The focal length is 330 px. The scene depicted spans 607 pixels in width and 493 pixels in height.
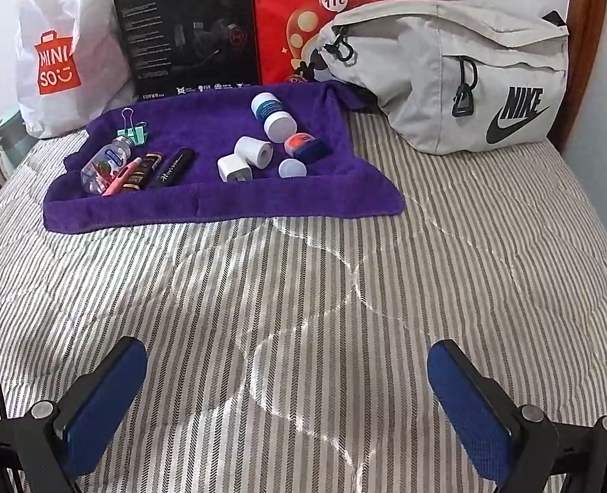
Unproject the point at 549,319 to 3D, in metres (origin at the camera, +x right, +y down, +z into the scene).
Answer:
(0.218, 0.063, 0.227)

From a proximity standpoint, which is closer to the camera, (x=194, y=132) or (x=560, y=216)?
(x=560, y=216)

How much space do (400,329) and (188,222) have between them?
0.211m

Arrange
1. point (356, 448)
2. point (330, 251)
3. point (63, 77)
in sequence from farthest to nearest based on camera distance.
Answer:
point (63, 77), point (330, 251), point (356, 448)

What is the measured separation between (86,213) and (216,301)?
17.2 cm

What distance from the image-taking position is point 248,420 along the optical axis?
0.628 ft

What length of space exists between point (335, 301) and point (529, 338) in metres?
0.168

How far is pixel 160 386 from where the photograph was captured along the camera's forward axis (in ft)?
0.668

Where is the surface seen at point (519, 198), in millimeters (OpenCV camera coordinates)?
(252, -56, 321)

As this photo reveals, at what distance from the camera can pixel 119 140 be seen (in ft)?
1.124

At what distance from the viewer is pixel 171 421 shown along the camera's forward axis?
18.8 centimetres

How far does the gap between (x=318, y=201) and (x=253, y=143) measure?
0.100 meters

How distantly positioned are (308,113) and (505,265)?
0.297 meters

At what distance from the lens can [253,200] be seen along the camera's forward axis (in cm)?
28.8

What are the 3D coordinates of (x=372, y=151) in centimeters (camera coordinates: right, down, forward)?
(8.1, -11.0, 36.6)

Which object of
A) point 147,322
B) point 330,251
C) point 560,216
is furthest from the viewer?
point 560,216

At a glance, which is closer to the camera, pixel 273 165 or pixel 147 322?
pixel 147 322

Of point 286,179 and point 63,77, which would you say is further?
point 63,77

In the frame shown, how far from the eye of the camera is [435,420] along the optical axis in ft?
0.613

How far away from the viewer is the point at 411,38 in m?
0.276

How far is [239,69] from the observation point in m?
0.432

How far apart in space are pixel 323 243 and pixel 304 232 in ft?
0.068

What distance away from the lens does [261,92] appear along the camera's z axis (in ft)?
1.268
